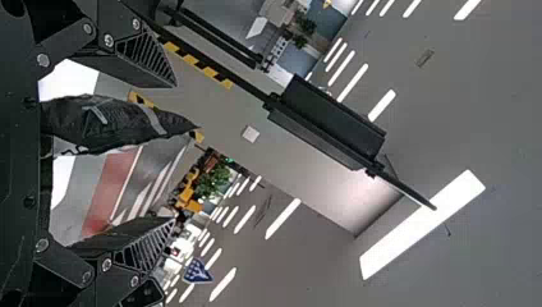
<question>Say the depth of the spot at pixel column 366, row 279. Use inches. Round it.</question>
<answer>94 in</answer>
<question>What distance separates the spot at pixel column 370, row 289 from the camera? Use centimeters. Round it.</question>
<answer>229 cm</answer>
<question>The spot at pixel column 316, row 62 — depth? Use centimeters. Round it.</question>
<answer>1185 cm</answer>
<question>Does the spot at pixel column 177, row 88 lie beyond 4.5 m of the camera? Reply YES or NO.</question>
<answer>NO</answer>
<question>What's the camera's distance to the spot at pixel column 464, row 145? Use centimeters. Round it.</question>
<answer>227 cm</answer>
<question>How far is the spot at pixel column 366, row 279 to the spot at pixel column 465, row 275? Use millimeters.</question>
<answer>901 mm</answer>
